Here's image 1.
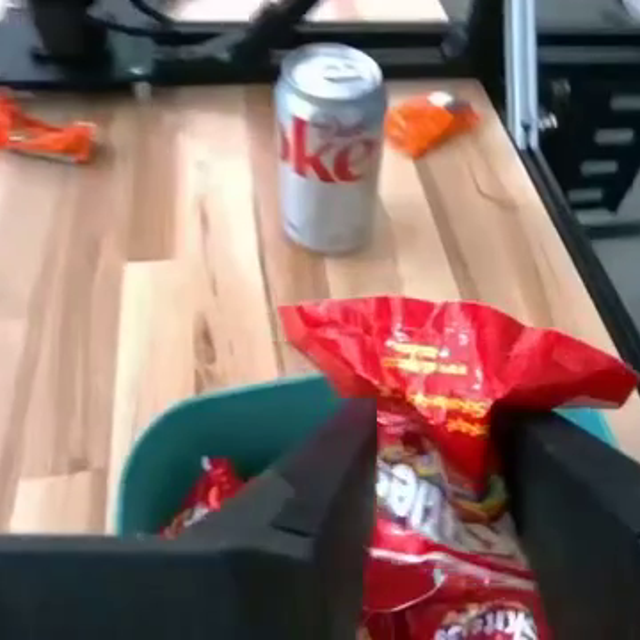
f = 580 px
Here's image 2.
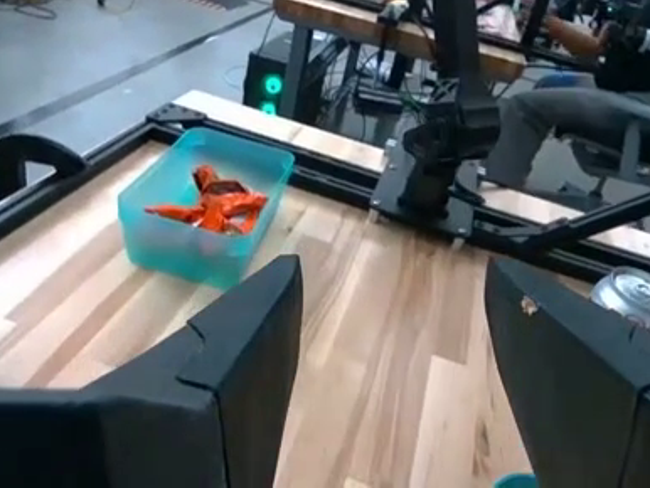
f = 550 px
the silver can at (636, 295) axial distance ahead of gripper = 282 mm
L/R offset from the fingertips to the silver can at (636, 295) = Right 216 mm
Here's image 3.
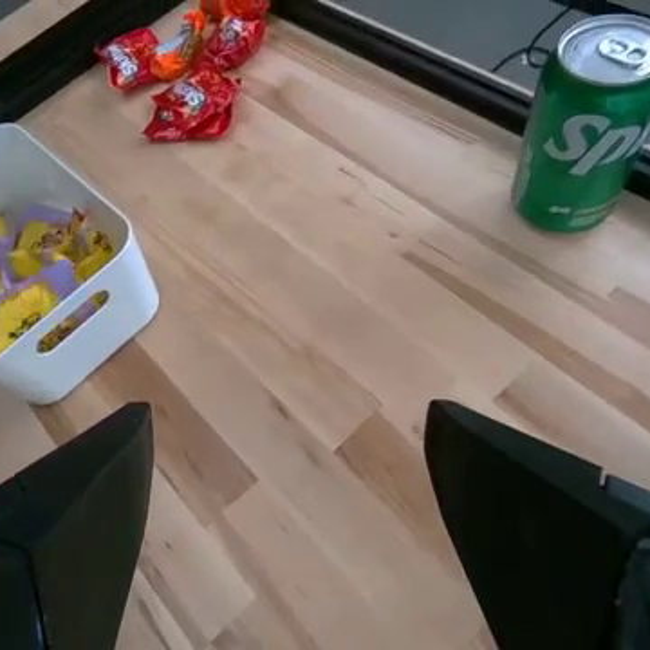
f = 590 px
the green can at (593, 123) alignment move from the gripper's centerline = Right 177 mm, up 47 mm
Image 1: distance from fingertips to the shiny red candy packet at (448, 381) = 15 mm
